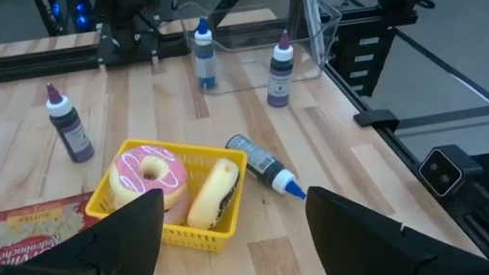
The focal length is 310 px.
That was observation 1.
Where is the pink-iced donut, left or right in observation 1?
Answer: Left.
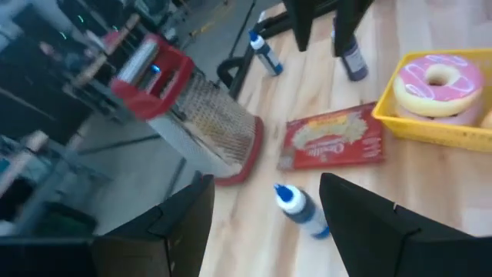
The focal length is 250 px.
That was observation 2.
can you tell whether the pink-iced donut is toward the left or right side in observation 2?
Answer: Right.
